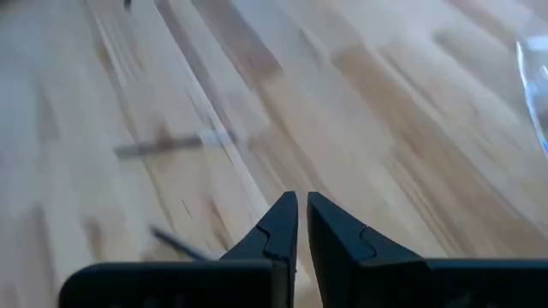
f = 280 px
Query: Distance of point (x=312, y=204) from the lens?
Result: 9.6 centimetres
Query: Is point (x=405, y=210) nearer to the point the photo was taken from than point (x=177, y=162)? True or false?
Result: true
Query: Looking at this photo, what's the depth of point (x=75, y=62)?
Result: 38.2 centimetres
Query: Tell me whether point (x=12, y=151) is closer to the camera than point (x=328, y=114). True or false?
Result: false
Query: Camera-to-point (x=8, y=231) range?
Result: 30.6 centimetres
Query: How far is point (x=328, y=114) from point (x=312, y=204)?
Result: 19.1 centimetres
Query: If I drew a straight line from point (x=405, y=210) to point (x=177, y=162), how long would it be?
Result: 22.3 centimetres
